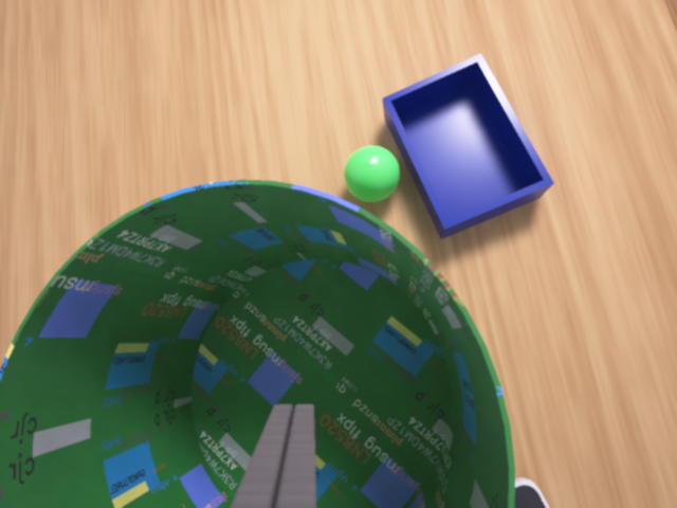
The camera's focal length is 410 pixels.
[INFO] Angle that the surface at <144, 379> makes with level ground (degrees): 88
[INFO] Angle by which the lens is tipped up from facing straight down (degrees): 15
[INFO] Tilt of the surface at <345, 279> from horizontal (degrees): 0
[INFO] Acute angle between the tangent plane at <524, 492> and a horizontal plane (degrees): 0
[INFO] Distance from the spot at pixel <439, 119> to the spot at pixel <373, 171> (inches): 3.2
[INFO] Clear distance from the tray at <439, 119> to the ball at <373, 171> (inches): 0.3
